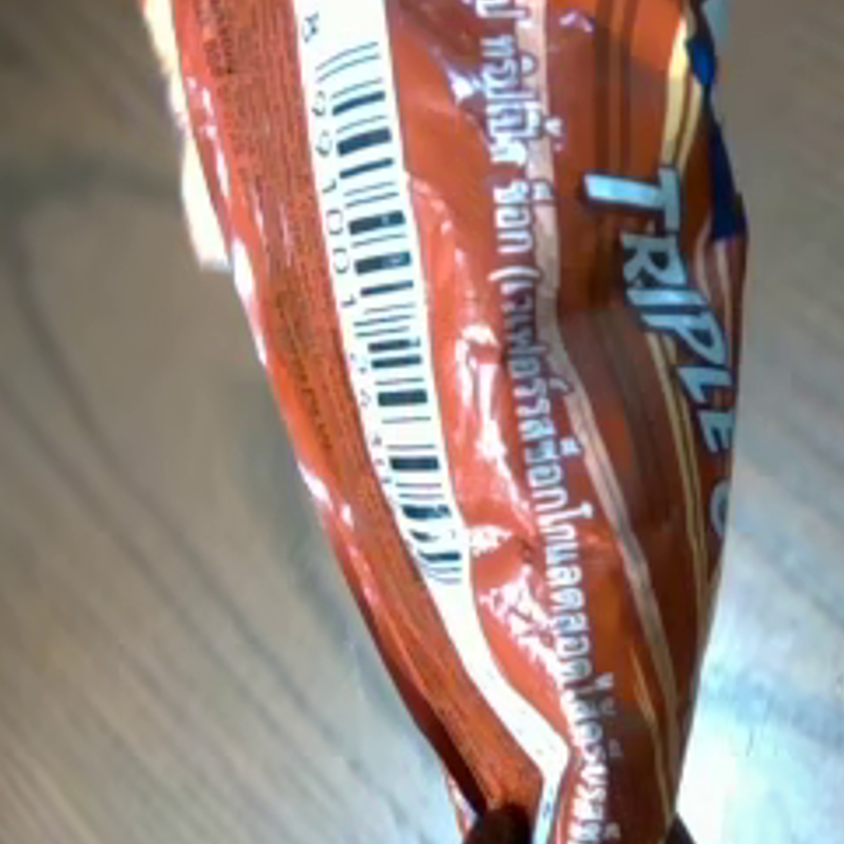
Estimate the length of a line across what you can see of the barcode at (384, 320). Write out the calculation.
True size ≈ 3.4 cm
Opposite edges: (340, 51), (428, 580)
Size in the image = √((428 - 340)² + (580 - 51)²) = 536 px
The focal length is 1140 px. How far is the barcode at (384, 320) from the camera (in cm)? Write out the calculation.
Distance from the camera = focal length × true size / size in the image = 1140 × 3.4 / 536 = 7.2 cm
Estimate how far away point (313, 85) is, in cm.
7.3
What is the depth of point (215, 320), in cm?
26.9
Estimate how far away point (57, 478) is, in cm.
29.5
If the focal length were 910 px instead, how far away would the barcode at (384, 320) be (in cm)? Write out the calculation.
Distance from the camera = focal length × true size / size in the image = 910 × 3.4 / 536 = 5.8 cm
